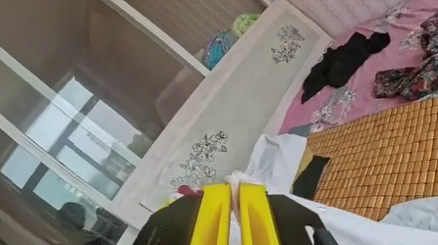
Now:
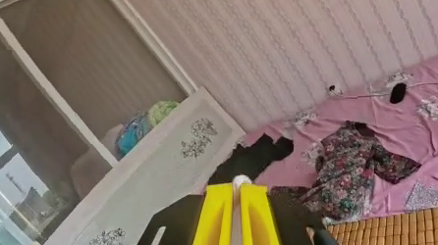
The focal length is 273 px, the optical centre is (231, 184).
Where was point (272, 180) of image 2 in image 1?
[373, 70]
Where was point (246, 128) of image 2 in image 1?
[333, 34]
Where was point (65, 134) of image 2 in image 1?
[153, 51]
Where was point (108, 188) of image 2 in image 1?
[203, 97]
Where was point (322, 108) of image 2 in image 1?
[412, 1]
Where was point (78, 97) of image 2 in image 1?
[160, 17]
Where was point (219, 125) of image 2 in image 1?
[305, 32]
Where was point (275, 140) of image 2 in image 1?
[368, 36]
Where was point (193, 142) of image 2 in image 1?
[283, 48]
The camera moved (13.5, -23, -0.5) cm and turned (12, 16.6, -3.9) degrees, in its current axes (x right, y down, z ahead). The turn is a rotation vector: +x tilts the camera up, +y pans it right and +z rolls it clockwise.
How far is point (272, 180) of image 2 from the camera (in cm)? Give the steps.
Same point in image 1: (373, 70)
Lens distortion: too large to triangulate
Depth ≈ 141.6 cm
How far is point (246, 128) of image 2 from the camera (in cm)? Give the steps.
Same point in image 1: (333, 34)
Lens distortion: too large to triangulate
Depth ≈ 219.2 cm
